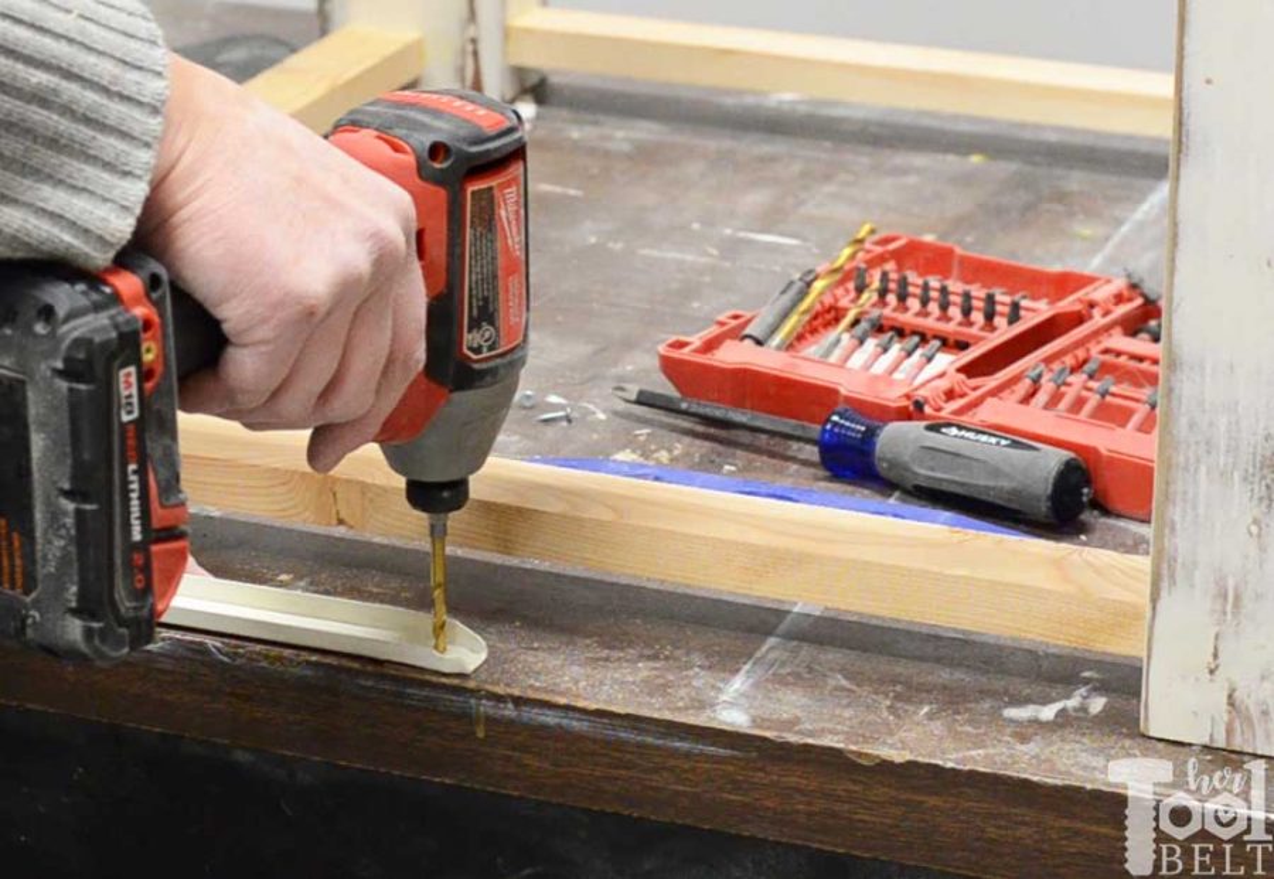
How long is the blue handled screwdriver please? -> About 0.20 meters
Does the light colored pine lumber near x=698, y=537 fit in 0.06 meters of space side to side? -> Yes
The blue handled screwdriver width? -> About 0.03 meters
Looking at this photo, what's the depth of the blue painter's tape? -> About 1.38 meters
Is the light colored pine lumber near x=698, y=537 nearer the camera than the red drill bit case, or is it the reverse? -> The light colored pine lumber
